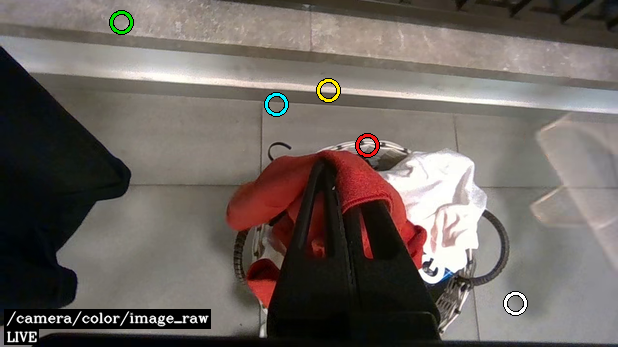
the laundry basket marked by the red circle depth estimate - 55 centimeters.
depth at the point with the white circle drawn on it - 93 centimeters.
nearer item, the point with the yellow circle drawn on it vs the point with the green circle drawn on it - The point with the green circle drawn on it.
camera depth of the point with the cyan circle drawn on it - 91 centimeters.
